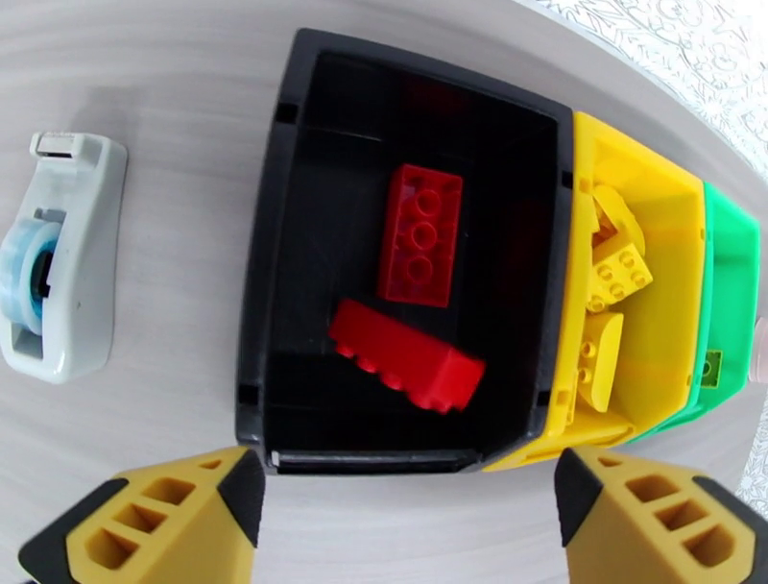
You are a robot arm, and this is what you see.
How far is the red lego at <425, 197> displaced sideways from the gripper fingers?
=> right: 1.3 centimeters
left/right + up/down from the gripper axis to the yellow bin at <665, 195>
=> right: 16.2 centimeters / up: 4.2 centimeters
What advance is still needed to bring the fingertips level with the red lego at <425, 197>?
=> about 13.6 centimeters
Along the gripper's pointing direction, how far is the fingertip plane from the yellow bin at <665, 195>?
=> about 14.2 centimeters
